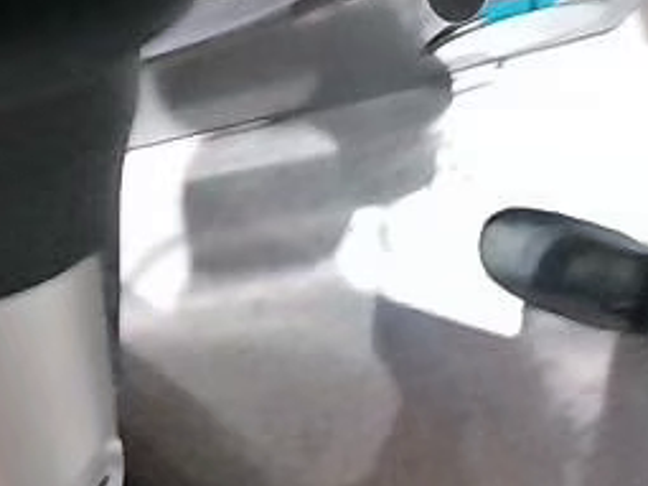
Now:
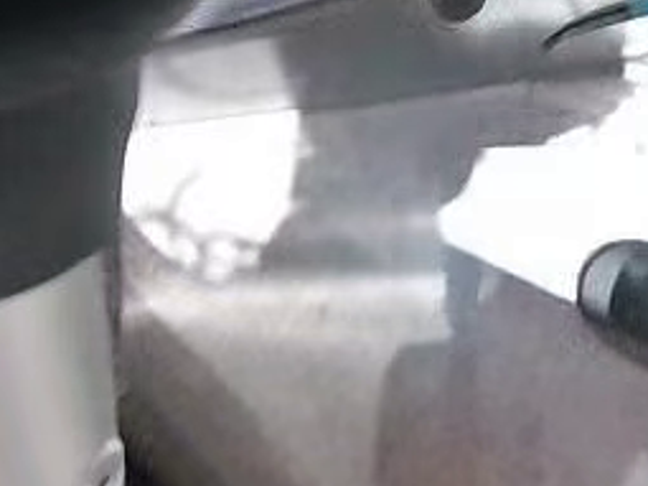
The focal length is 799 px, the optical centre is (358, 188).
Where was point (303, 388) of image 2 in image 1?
[248, 377]
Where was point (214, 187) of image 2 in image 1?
[145, 206]
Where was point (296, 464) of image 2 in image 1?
[248, 447]
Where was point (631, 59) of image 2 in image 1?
[498, 57]
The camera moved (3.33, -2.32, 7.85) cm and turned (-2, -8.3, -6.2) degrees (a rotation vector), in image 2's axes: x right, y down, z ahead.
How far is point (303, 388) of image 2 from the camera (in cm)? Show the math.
Match in image 1: (248, 377)
Lens distortion: small
Without the rotation = (248, 377) rotated by (2, 8.3, 6.2) degrees = (347, 339)
Disparity in y = 339 - 388 = -49 px
Pixels from centre = 339 - 188 = 151 px
Depth = (focal length * move down - pixels from centre * move ahead) / disparity = (799 * (-2.32) - 151 * 7.85) / (-49) = (-1853.68 - 1185.35) / (-49) = -3039.03 / (-49) = 62.0 cm
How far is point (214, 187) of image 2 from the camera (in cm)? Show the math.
Match in image 1: (145, 206)
Lens distortion: small
Without the rotation = (145, 206) rotated by (2, 8.3, 6.2) degrees = (266, 162)
Disparity in x = 266 - 214 = 52 px
Pixels from centre = 266 - 358 = -92 px
Depth = (focal length * move right - pixels from centre * move ahead) / disparity = (799 * 3.33 - (-92) * 7.85) / 52 = (2660.67 - (-722.2)) / 52 = 3382.87 / 52 = 65.1 cm
